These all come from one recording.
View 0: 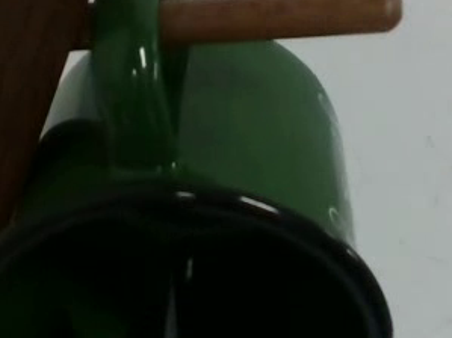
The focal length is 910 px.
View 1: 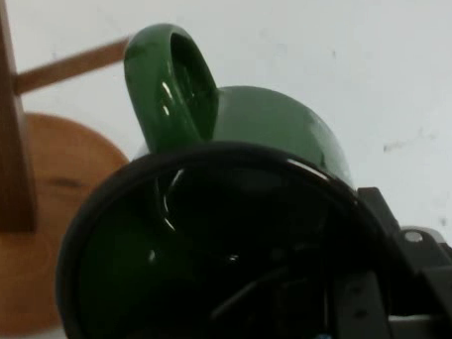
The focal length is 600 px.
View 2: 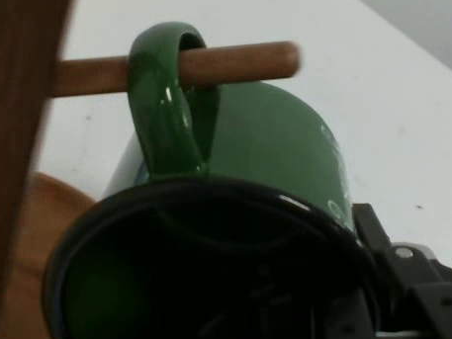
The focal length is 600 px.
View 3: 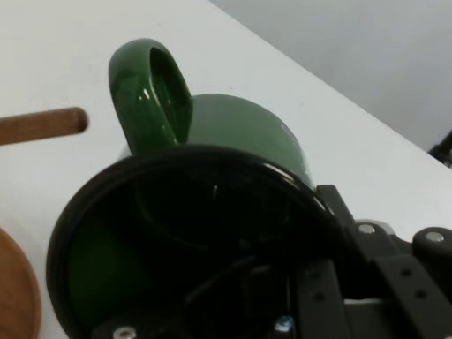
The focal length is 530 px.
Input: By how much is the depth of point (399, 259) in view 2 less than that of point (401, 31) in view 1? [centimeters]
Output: 38.4 centimetres
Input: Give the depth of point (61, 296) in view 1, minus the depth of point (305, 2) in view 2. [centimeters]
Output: -38.9 centimetres
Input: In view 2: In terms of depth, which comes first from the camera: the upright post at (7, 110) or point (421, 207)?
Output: the upright post at (7, 110)
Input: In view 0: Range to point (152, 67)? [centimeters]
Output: 17.3 centimetres
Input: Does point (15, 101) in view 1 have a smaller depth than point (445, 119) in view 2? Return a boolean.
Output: true
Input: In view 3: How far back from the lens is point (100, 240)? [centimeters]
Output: 16.8 centimetres
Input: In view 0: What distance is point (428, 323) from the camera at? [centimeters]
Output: 35.4 centimetres
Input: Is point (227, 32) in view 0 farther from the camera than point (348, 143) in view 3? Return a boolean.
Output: false
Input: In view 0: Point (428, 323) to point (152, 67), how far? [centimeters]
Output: 21.8 centimetres
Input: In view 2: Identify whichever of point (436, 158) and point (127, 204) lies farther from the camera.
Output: point (436, 158)
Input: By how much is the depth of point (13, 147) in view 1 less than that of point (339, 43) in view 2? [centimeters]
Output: 23.0 centimetres
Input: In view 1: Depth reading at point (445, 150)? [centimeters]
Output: 46.5 centimetres
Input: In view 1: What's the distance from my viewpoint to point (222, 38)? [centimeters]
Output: 49.1 centimetres
